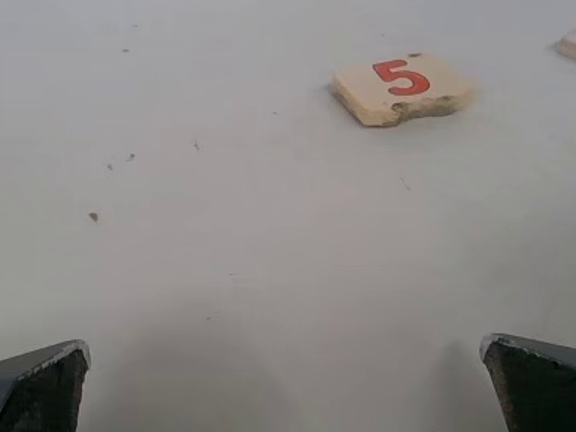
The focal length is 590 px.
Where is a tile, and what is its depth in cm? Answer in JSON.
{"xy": [397, 91], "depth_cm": 18.0}
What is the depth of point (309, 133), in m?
0.175
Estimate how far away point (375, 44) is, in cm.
21.3
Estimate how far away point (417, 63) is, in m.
0.191
